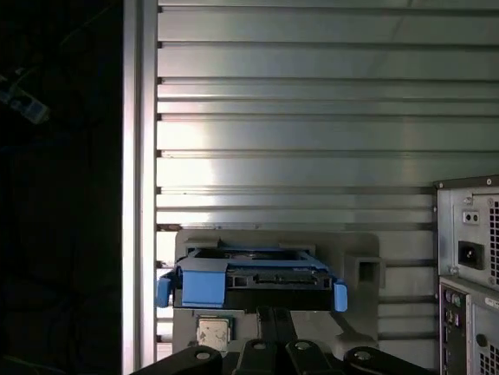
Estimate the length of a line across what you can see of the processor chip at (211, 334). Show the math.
Real size ~ 3.3 cm
Edge pixels: (197, 334), (230, 334)
Apparent size = 230 - 197 = 33 px
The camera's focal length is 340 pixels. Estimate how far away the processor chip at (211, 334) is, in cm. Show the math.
Depth = focal length * real size / apparent size = 340 * 3.3 / 33 = 34.0 cm
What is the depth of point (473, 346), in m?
0.306
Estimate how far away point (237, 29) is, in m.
0.373
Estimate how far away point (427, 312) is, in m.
0.370
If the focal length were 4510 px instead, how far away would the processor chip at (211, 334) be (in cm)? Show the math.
Depth = focal length * real size / apparent size = 4510 * 3.3 / 33 = 451.0 cm
